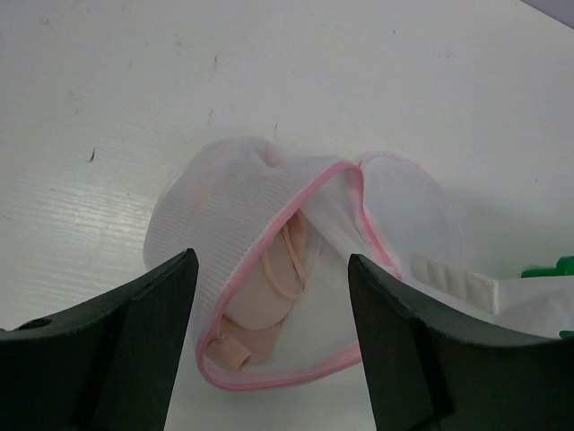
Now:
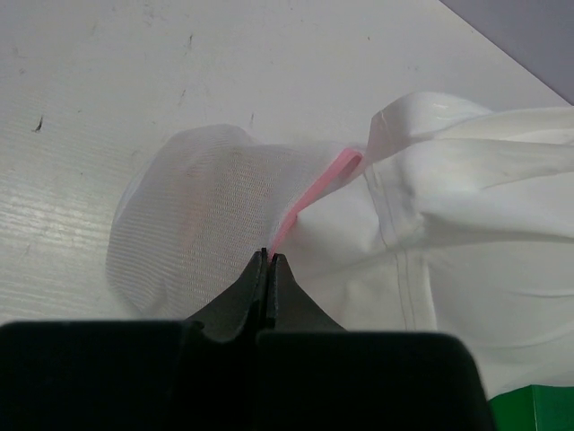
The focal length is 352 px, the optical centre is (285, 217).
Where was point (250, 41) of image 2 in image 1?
[271, 54]
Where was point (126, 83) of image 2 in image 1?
[161, 109]
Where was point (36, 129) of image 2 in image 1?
[90, 160]
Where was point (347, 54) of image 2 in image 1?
[370, 51]
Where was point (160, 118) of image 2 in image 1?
[191, 138]
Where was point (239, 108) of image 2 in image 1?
[263, 120]
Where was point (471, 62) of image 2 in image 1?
[514, 38]
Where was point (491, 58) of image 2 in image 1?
[539, 30]
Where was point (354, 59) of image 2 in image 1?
[378, 56]
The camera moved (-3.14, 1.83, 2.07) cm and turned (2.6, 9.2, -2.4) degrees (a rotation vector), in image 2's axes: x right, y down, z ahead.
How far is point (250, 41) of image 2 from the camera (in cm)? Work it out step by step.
In image 1: (271, 54)
Lens distortion: small
Corrected for the turn = (271, 54) rotated by (-2.6, -9.2, 2.4) degrees = (221, 69)
Disparity in x = 221 - 250 = -29 px
Pixels from centre = 221 - 285 = -64 px
Depth = (focal length * move right - pixels from centre * move ahead) / disparity = (352 * (-3.14) - (-64) * 2.07) / (-29) = (-1105.28 - (-132.48)) / (-29) = -972.8 / (-29) = 33.5 cm
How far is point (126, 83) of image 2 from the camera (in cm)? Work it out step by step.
In image 1: (161, 109)
Lens distortion: small
Corrected for the turn = (161, 109) rotated by (-2.6, -9.2, 2.4) degrees = (100, 113)
Disparity in y = 113 - 83 = 30 px
Pixels from centre = 113 - 217 = -104 px
Depth = (focal length * move down - pixels from centre * move ahead) / disparity = (352 * 1.83 - (-104) * 2.07) / 30 = (644.16 - (-215.28)) / 30 = 859.44 / 30 = 28.6 cm
